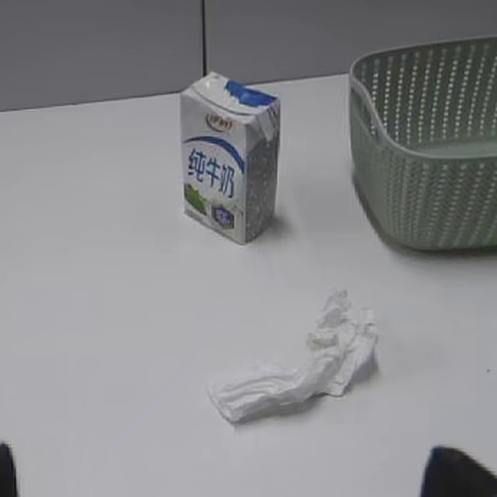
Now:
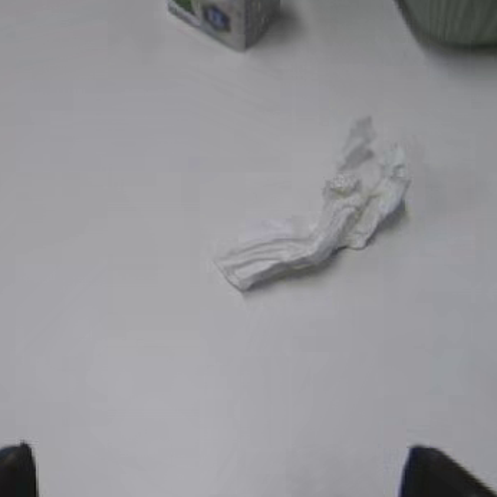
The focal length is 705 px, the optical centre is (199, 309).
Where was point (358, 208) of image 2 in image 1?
[336, 359]
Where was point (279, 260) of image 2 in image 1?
[266, 394]
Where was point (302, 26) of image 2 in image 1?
[292, 229]
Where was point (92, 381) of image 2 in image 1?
[90, 490]
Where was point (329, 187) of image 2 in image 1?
[311, 339]
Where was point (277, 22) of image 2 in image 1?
[273, 225]
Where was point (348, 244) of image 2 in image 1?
[328, 392]
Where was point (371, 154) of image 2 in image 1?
[346, 319]
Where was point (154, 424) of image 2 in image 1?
out of view
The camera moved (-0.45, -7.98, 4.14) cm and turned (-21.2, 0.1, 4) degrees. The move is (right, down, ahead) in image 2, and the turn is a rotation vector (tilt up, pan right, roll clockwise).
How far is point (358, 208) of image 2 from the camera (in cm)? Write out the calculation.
Same point in image 1: (336, 359)
Lens distortion: small
Without the rotation = (336, 359) rotated by (21.2, -0.1, -4) degrees = (335, 81)
Disparity in y = 81 − 208 = -127 px
Pixels from centre = 81 − 309 = -228 px
Depth = (focal length × move down − pixels from centre × move ahead) / disparity = (705 × (-7.98) − (-228) × 4.14) / (-127) = (-5625.9 − (-943.92)) / (-127) = -4681.98 / (-127) = 36.9 cm
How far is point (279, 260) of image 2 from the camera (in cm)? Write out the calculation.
Same point in image 1: (266, 394)
Lens distortion: small
Without the rotation = (266, 394) rotated by (21.2, -0.1, -4) degrees = (263, 124)
Disparity in y = 124 − 260 = -136 px
Pixels from centre = 124 − 309 = -185 px
Depth = (focal length × move down − pixels from centre × move ahead) / disparity = (705 × (-7.98) − (-185) × 4.14) / (-136) = (-5625.9 − (-765.9)) / (-136) = -4860 / (-136) = 35.7 cm
